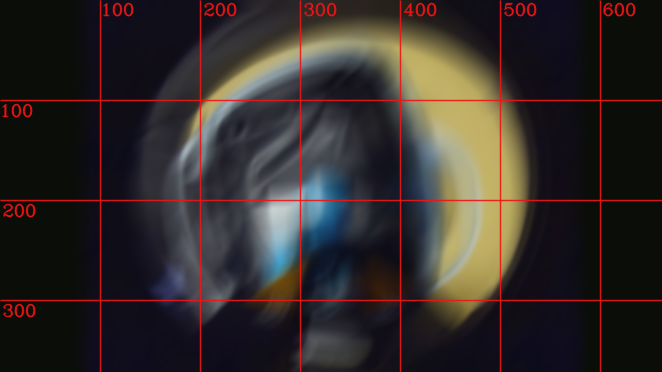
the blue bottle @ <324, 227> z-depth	0.126 m
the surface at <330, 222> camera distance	0.127 m
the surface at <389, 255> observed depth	0.138 m
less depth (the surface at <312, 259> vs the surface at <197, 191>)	The surface at <312, 259>
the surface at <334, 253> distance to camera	0.126 m
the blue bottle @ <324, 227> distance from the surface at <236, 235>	0.156 m
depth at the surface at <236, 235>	0.212 m
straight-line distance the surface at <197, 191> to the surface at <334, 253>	0.197 m
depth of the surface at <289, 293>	0.085 m
